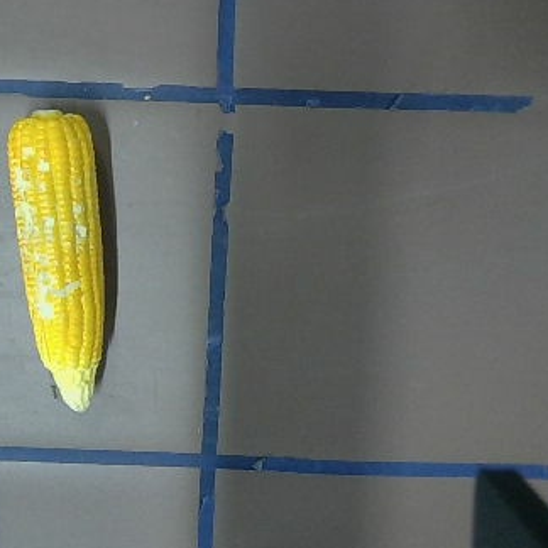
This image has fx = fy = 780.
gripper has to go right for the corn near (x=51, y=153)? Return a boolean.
False
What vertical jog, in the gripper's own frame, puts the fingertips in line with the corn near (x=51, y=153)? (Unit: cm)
5.8 cm up
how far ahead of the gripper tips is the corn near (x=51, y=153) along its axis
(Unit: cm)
28.1 cm
